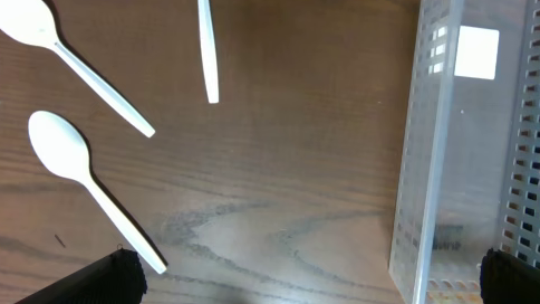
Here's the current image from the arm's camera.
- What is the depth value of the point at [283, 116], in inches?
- 12.5 inches
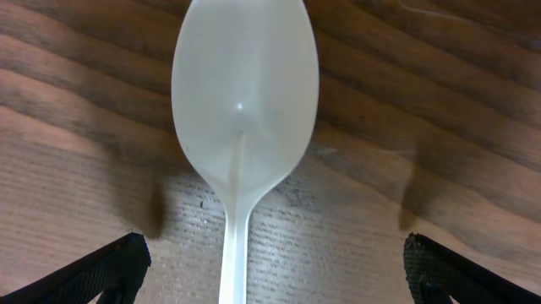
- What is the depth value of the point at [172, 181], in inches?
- 3.7 inches
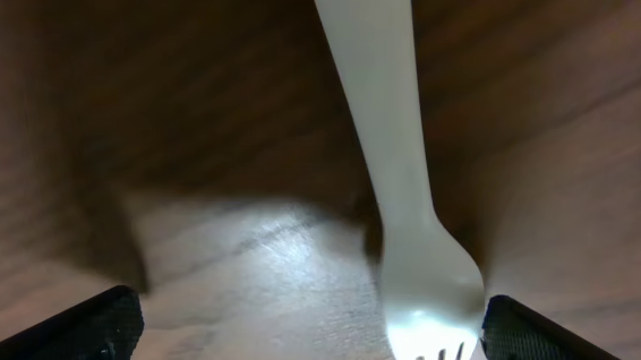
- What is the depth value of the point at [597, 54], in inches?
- 3.1 inches
